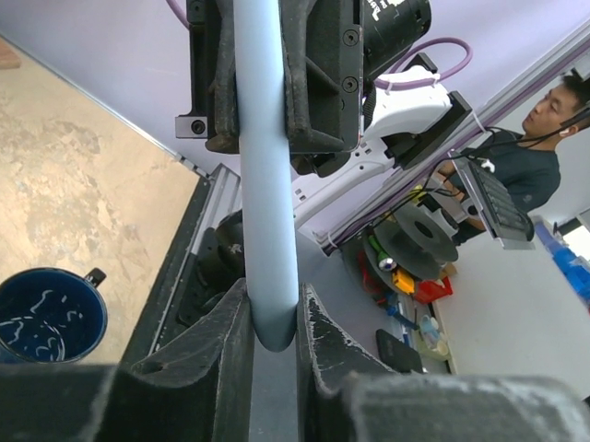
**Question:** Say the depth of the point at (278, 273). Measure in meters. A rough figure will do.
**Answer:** Estimated at 0.12 m.

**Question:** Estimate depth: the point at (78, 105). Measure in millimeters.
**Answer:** 664 mm or so.

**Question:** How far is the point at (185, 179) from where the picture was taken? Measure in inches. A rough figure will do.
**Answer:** 29 in.

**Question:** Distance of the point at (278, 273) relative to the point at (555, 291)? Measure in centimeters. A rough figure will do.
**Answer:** Straight line: 278 cm.

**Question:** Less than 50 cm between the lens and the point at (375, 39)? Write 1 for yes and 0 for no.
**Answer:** 1

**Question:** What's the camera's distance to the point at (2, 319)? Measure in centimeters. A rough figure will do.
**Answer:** That's 35 cm.

